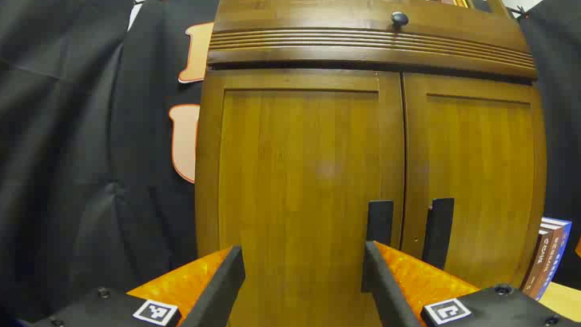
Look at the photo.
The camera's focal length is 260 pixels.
Locate a small dark knob and estimate the distance from the camera (inches).
(399,18), 11.9 in

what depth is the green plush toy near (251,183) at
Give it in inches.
I don't see a green plush toy.

Tell me the distance between the camera and the surface at (419,205). Give it in inches.
13.1 in from the camera.

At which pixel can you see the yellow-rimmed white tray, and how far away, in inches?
There isn't a yellow-rimmed white tray in this view.

How long would a straight line from the surface at (499,213) to the surface at (418,14) be, in inches?
Around 16.0 in, point to point.

